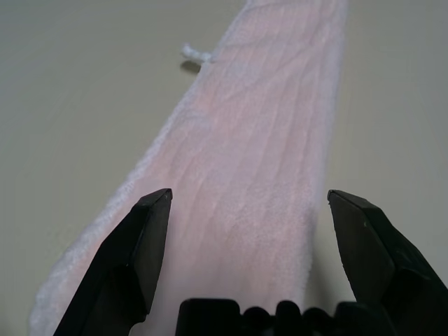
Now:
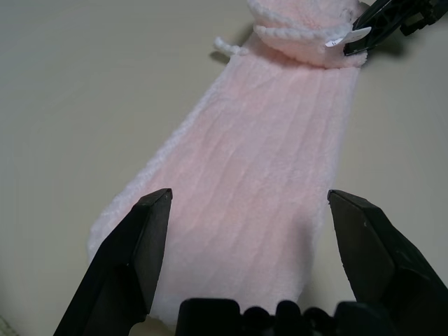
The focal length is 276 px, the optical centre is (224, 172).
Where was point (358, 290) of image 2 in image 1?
on the gripper
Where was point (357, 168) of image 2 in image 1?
[346, 188]
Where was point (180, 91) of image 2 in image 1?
[145, 112]
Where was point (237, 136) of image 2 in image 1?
[207, 162]
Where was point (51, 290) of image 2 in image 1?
out of view
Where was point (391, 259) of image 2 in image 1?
on the gripper
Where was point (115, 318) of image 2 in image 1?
on the gripper
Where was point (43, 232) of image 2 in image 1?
out of view
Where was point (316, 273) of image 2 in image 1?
hidden
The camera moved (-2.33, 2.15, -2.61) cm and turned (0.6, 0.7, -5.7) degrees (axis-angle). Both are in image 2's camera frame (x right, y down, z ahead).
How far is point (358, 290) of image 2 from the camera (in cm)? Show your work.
Match in image 1: it moves with the camera, so can't triangulate
Depth by eye ~ 9.0 cm
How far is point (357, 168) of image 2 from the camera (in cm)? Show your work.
Match in image 1: (346, 188)
Lens distortion: small
Corrected for the turn = (346, 188) rotated by (-0.6, -0.7, 5.7) degrees = (340, 203)
Disparity in y = 203 - 168 = 35 px
Pixels from centre = 203 - 172 = 31 px
Depth = (focal length * move down - pixels from centre * move ahead) / disparity = (276 * 2.15 - 31 * (-2.61)) / 35 = (593.4 - (-80.91)) / 35 = 674.31 / 35 = 19.3 cm
